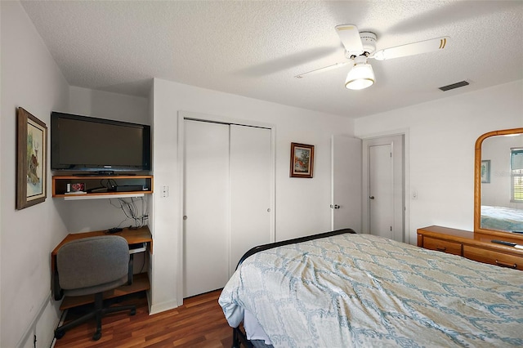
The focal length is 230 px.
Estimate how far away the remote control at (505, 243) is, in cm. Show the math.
Opposite edges: (491, 240), (516, 245)
Physical size across the line of sight ≈ 25.0 cm
Size in the image = √((516 − 491)² + (245 − 240)²) = 25 px
Depth = focal length × physical size ÷ size in the image = 230 × 25.0 ÷ 25 = 230.0 cm
